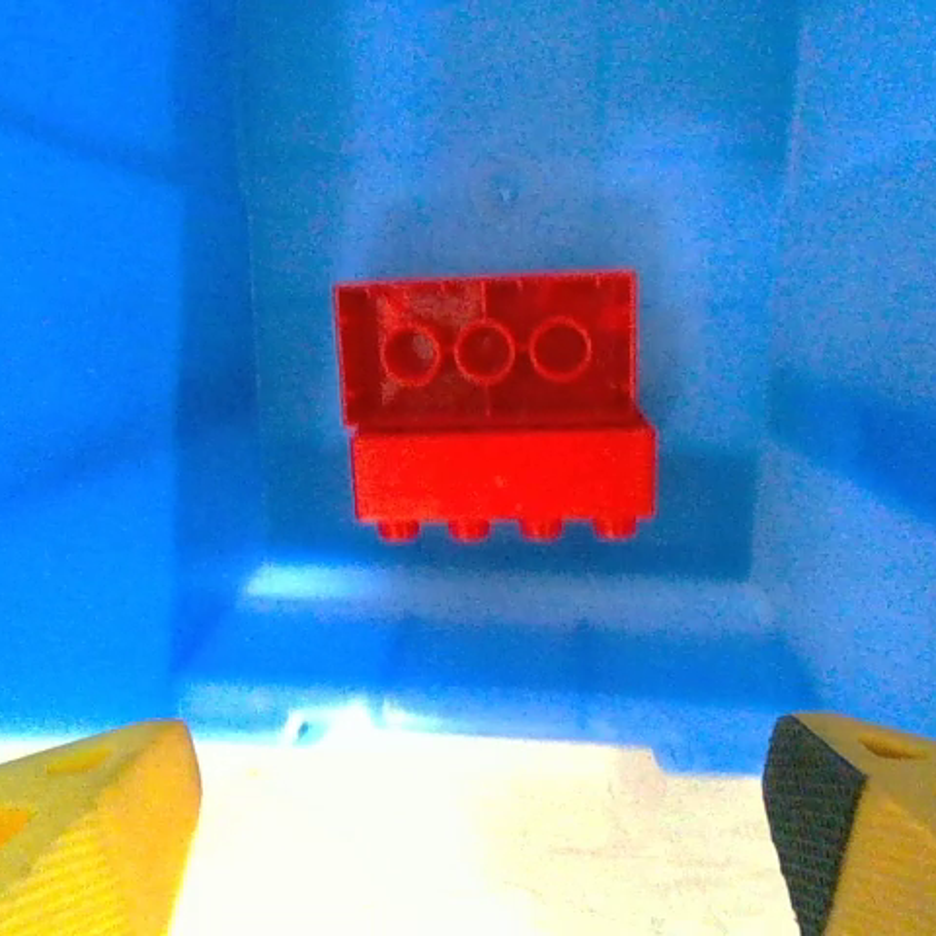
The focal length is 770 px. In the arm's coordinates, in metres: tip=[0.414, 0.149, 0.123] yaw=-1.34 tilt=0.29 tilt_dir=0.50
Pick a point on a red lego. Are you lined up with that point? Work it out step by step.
Red lego: pixel (490, 410)
Where the gripper would land: (512, 538)
Offset right in the picture ≈ -0.004 m
Offset up in the picture ≈ 0.034 m
Picture right, in the arm's axes = (cos(yaw), sin(yaw)) = (cos(-1.34), sin(-1.34)) = (0.229, -0.973)
Picture up, in the arm's axes = (-sin(yaw), cos(yaw)) = (0.973, 0.229)
Move = offset right * picture right + offset up * picture up = -0.004 * (0.229, -0.973) + 0.034 * (0.973, 0.229) = (0.032, 0.012) m
New position = tip + move = (0.414, 0.149) + (0.032, 0.012) = (0.446, 0.161) m
Length of the move = sqrt(0.032^2 + 0.012^2) = 0.034 m
Lined up (within 0.02 m)? 0.034 >= 0.02, so no
